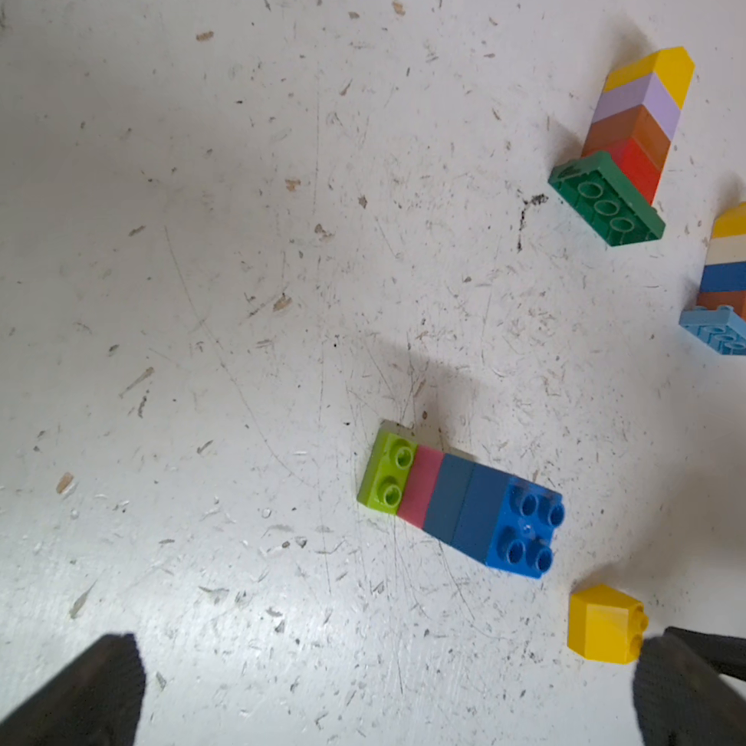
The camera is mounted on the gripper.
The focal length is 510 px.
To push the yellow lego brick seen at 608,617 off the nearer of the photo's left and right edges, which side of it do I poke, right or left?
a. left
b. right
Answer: a.
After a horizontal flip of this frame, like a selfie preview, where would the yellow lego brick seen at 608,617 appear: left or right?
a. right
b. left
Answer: b.
